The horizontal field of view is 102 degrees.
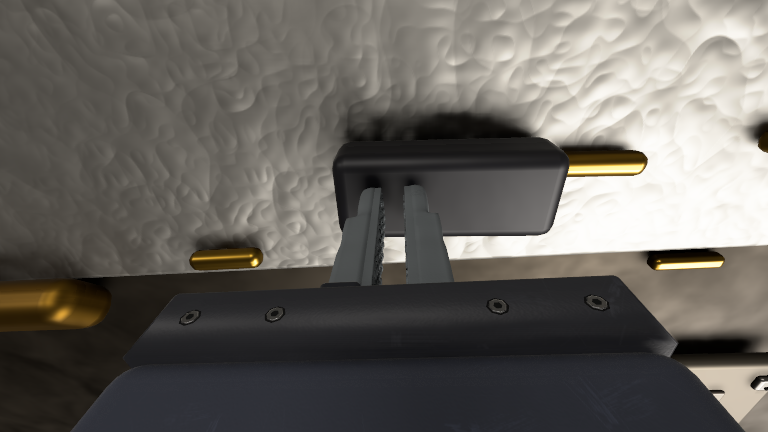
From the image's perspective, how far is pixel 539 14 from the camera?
0.149m

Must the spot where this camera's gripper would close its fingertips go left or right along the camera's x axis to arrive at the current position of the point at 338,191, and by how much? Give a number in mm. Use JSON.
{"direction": "left", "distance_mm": 29}

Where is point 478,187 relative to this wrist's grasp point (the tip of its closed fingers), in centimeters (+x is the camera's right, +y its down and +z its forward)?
(4.2, -0.8, -0.6)

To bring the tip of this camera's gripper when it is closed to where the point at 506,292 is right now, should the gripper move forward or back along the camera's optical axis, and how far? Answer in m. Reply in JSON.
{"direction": "back", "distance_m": 0.092}

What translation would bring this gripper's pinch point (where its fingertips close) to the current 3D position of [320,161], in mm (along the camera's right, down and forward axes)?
(-44, -27, 27)

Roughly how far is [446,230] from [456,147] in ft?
0.146

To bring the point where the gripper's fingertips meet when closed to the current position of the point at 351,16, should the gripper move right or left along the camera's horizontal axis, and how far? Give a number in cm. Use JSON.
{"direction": "left", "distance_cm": 2.1}

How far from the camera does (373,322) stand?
6.8cm

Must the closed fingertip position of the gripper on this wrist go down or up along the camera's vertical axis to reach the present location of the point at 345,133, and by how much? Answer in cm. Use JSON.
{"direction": "up", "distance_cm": 4.1}

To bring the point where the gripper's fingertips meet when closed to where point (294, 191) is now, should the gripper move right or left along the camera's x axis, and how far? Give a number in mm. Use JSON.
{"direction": "left", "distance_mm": 63}

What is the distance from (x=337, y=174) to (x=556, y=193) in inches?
4.37

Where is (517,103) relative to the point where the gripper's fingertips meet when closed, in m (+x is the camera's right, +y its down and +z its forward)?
(0.067, -0.054, 0.006)

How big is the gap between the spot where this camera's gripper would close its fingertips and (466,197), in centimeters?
3.7

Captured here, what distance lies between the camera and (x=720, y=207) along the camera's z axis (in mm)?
197

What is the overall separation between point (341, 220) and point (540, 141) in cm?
11.4

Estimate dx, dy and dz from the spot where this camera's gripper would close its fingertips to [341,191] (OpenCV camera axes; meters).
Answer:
(-0.027, -0.006, -0.002)

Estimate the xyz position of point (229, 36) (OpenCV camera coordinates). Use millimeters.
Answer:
(-78, -91, 158)

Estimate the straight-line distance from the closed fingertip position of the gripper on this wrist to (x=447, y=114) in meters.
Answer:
0.059

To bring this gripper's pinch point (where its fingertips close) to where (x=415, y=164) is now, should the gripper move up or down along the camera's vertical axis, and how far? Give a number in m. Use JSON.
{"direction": "up", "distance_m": 0.019}

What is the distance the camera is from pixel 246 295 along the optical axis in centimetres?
7.9
